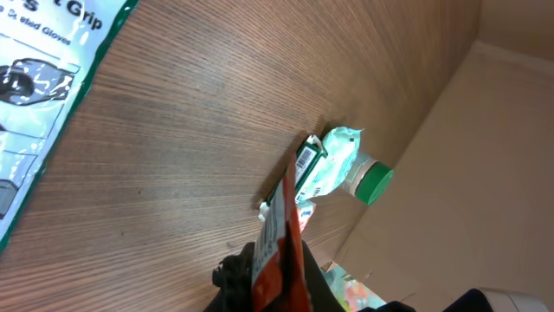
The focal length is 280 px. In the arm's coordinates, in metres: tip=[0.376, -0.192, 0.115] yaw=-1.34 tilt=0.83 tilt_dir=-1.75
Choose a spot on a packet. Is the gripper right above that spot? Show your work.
Packet: pixel (58, 33)
Spot straight below the gripper: (117, 105)
Gap right in the picture: about -0.012 m
Gap up in the picture: about 0.048 m
Picture right, in the arm's axes = (cos(yaw), sin(yaw)) = (cos(-1.34), sin(-1.34)) = (0.229, -0.973)
Picture up, in the arm's axes = (-sin(yaw), cos(yaw)) = (0.973, 0.229)
Move = gap right * picture right + gap up * picture up = -0.012 * (0.229, -0.973) + 0.048 * (0.973, 0.229) = (0.044, 0.023) m
Target = tip + move = (0.376, -0.192) + (0.044, 0.023) = (0.420, -0.169) m
Distance to move = sqrt(0.044^2 + 0.023^2) = 0.050 m
Lined up (within 0.02 m)? 0.050 >= 0.02, so no
